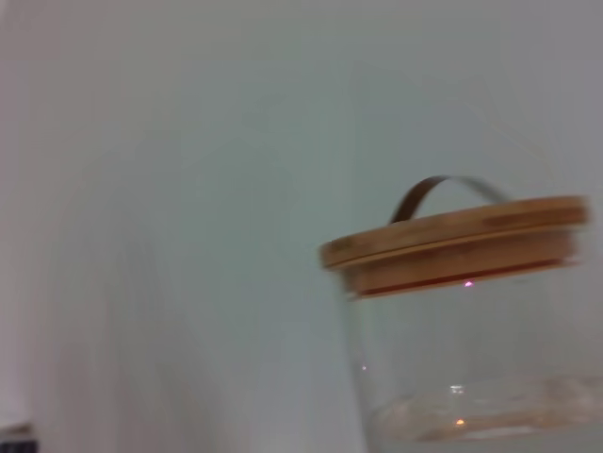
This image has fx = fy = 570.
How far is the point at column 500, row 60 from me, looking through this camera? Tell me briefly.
0.41 metres.
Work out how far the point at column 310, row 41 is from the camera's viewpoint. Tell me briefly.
Roughly 0.43 metres.
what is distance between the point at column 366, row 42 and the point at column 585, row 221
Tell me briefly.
Just about 0.21 metres.
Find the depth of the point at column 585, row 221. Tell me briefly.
Approximately 0.30 metres.
